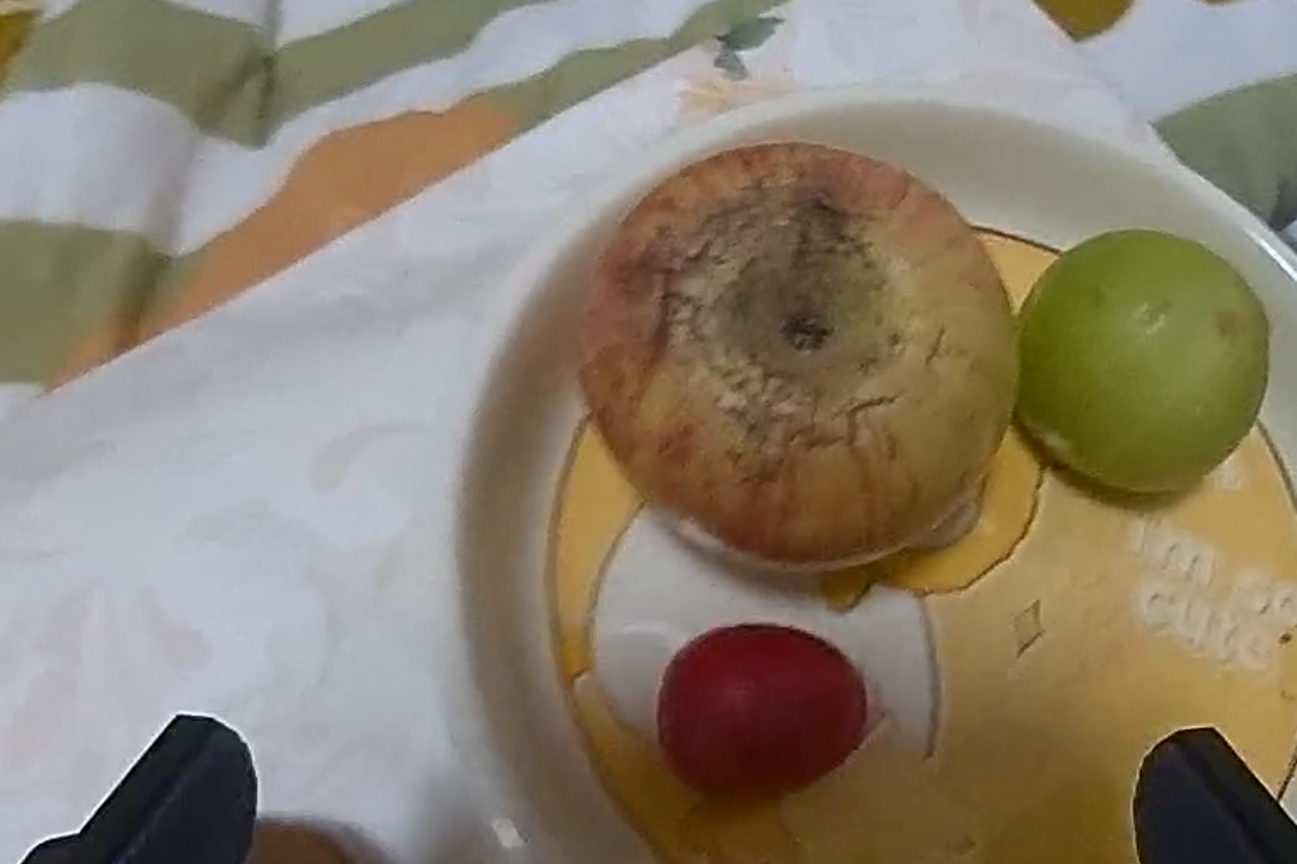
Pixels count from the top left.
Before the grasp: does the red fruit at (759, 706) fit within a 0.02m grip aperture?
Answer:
no
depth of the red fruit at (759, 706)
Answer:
roughly 0.161m
